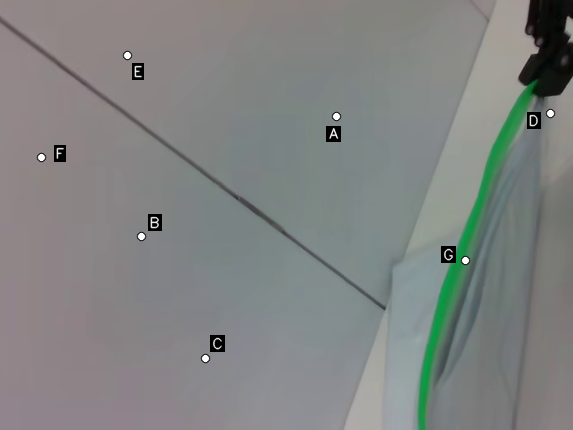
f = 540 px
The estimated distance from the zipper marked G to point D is 146 mm.
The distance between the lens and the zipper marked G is 423 mm.
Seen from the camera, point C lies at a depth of 379 mm.
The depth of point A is 496 mm.
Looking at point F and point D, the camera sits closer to point F.
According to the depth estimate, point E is 395 mm from the camera.
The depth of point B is 372 mm.
